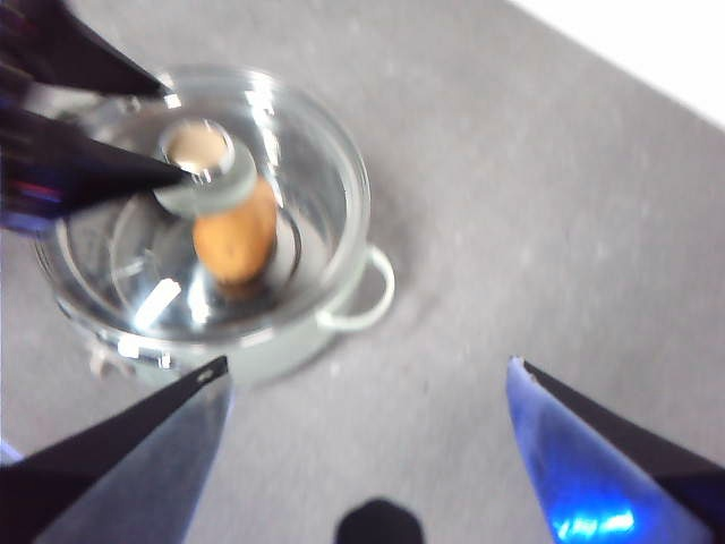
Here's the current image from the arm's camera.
(1) Depth reading at the pot at <300, 338>? Use cm. No need to be exact. Don't use digits.
Solution: Thirty-eight centimetres
(2) i need the depth for the lid at <305, 159>
Use cm. No need to be exact. Don't use digits.
Solution: Forty-three centimetres
(3) What's the depth of the surface at <654, 286> in this frame? Use cm. No need to be exact. Don't use digits.
Solution: Fifty-five centimetres
(4) Give me the range from the camera to the orange-brown potato at <233, 240>. Use cm. No need to be exact. Don't use digits.
Solution: Forty centimetres
(5) Estimate depth: the surface at <437, 252>. Use cm. No need to be exact. Don't use digits.
Solution: Fifty-four centimetres
